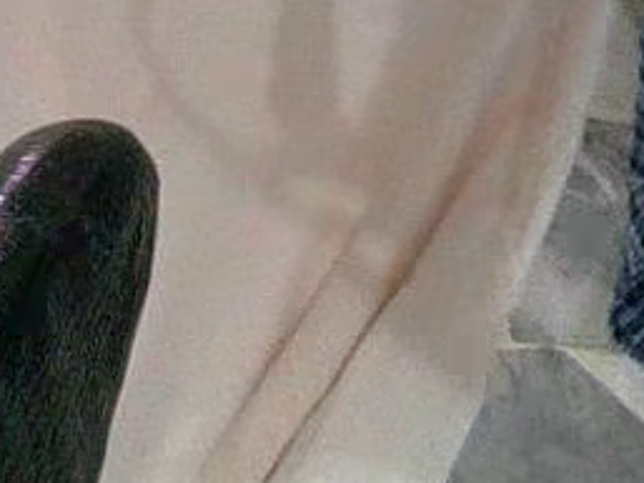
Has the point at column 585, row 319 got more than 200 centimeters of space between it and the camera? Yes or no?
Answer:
no
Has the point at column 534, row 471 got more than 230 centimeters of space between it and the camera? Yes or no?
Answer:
no
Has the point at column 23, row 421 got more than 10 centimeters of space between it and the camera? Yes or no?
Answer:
no
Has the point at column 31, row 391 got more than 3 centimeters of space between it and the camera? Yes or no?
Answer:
yes
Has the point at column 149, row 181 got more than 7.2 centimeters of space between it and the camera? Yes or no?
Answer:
yes
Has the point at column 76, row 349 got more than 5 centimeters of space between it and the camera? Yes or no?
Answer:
yes
